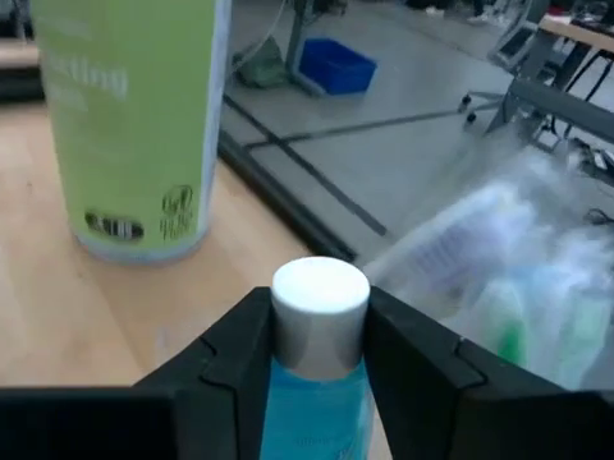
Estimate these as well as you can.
- the spot at pixel (338, 372) distance to camera: 9.5 cm
- the blue tube at (314, 352) distance to camera: 9.1 cm
- the spot at pixel (439, 184) distance to camera: 230.1 cm
- the spot at pixel (328, 414) distance to camera: 9.9 cm
- the spot at pixel (184, 368) distance to camera: 6.2 cm
- the spot at pixel (315, 245) distance to camera: 34.3 cm
- the spot at pixel (435, 97) depth value: 340.2 cm
